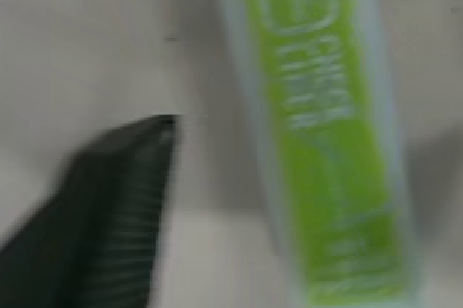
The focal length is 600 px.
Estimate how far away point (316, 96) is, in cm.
9.4
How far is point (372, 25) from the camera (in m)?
0.092
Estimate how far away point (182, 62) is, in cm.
11.4
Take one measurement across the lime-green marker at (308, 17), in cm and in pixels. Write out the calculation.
Real size ≈ 2.3 cm
Edges: (229, 35), (373, 3)
Size in pixels = sqrt((373 - 229)^2 + (35 - 3)^2) = 148 px
